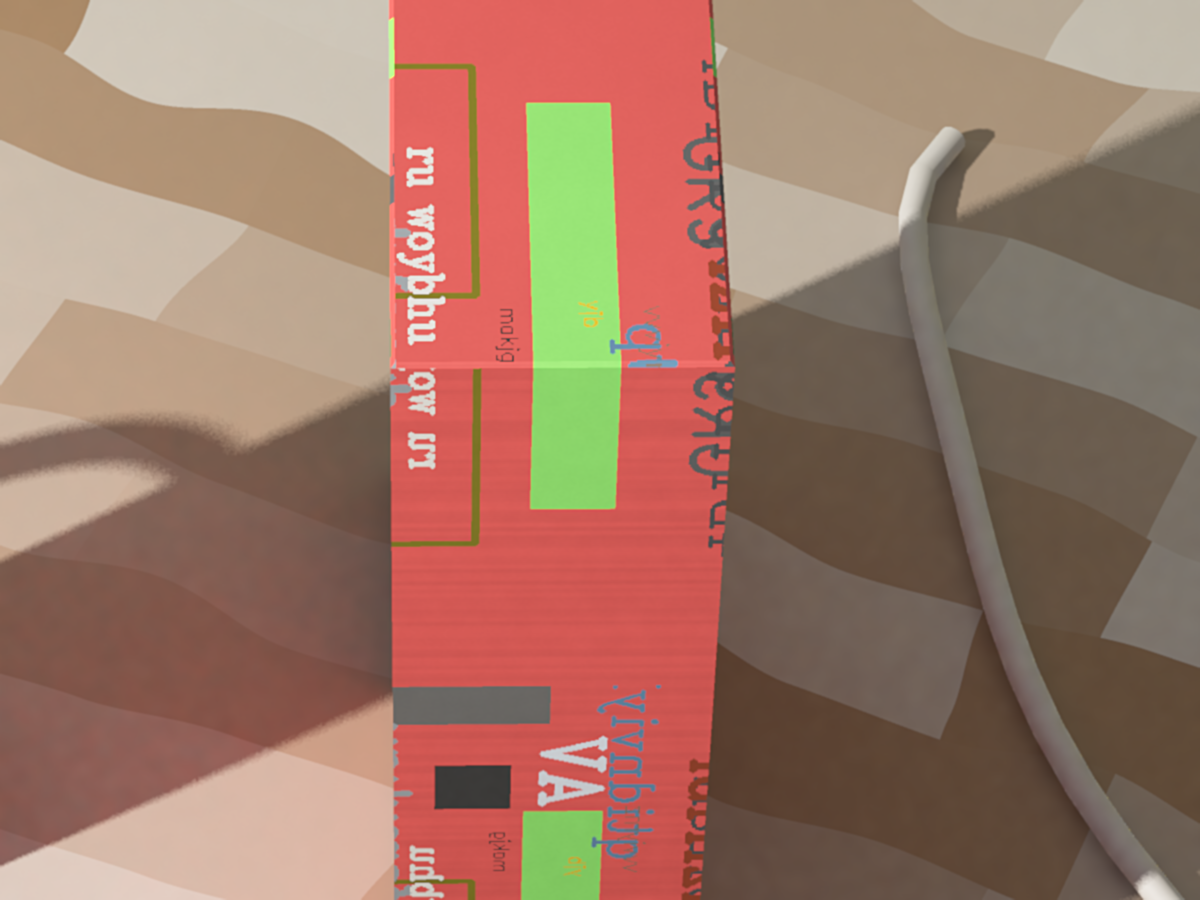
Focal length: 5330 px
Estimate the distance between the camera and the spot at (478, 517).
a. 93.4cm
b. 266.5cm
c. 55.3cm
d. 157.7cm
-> a
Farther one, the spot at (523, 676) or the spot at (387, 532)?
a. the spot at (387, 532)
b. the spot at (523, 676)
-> a
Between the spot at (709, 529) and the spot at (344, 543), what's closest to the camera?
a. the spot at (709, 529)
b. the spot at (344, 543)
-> a
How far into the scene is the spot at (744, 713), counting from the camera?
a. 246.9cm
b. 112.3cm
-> b
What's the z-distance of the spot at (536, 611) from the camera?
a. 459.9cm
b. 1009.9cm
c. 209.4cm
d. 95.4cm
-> d
